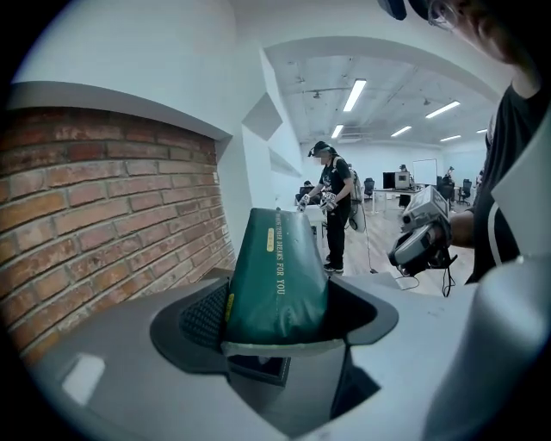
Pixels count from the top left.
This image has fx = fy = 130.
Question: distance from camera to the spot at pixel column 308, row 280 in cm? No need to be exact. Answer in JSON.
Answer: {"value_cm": 9}

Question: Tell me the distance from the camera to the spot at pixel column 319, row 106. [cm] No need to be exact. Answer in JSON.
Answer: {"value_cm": 264}

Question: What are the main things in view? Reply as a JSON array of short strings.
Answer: ["green packet", "brick wall", "people in dark clothes", "ceiling lights", "handheld gripper device", "tables", "chairs"]

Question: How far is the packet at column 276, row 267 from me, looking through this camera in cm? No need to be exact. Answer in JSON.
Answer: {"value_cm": 10}

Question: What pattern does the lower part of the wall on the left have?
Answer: Rows of reddish-brown bricks

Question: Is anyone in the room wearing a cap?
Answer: Yes, the person standing in the background is wearing a dark cap.

